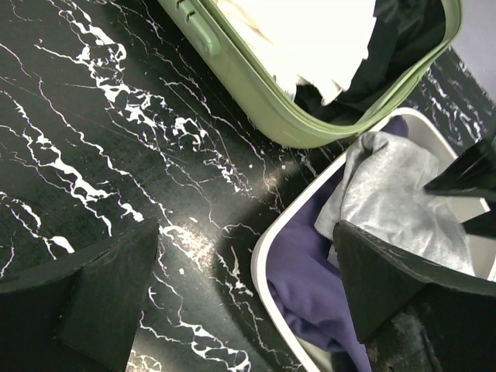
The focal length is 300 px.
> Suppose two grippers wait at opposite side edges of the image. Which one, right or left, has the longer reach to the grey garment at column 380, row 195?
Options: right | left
left
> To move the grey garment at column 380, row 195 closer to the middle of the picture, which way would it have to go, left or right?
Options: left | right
left
